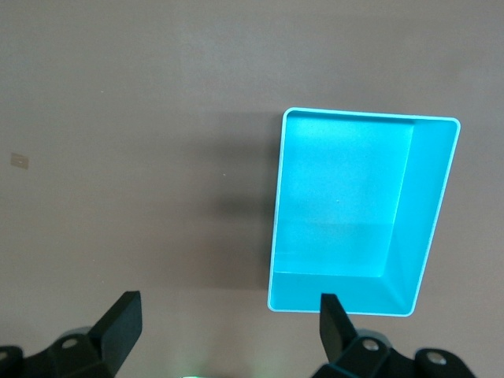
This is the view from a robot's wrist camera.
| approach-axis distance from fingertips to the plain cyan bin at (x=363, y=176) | 37.2 cm |
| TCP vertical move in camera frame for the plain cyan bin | up |
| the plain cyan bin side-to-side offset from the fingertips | 20.5 cm to the right |
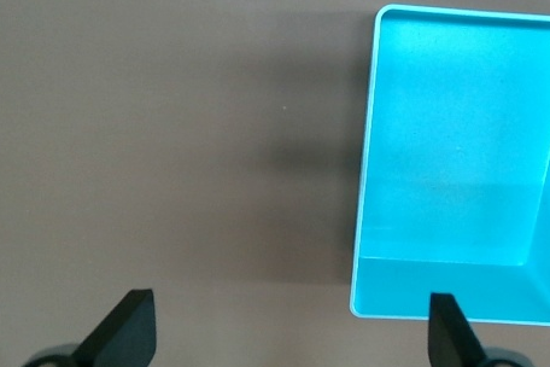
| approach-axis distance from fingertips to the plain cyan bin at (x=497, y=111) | 37.1 cm |
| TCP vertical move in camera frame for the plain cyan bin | up |
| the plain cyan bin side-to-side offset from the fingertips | 20.7 cm to the right |
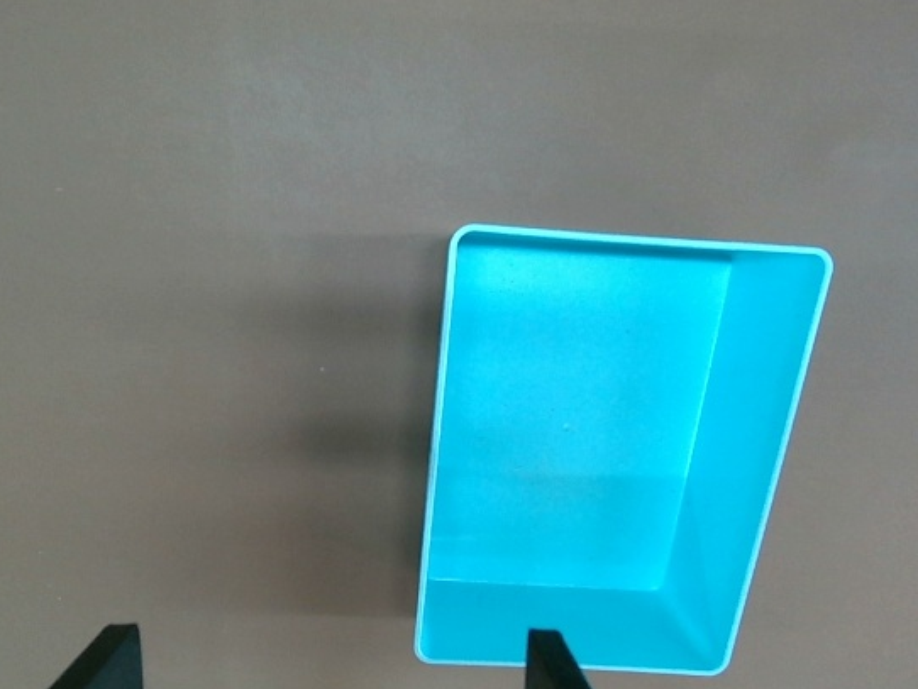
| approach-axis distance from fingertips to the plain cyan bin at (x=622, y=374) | 37.1 cm |
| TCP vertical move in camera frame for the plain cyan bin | up |
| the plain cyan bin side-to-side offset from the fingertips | 20.7 cm to the right |
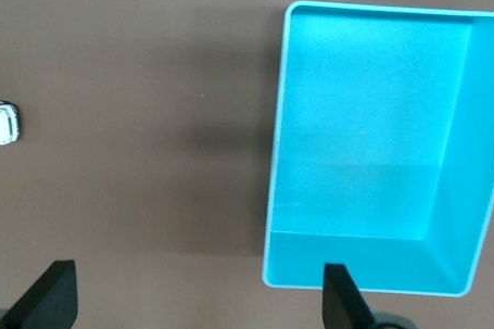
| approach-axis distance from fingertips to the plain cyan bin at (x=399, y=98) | 35.7 cm |
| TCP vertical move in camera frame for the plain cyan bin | up |
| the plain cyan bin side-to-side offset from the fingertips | 22.0 cm to the right |
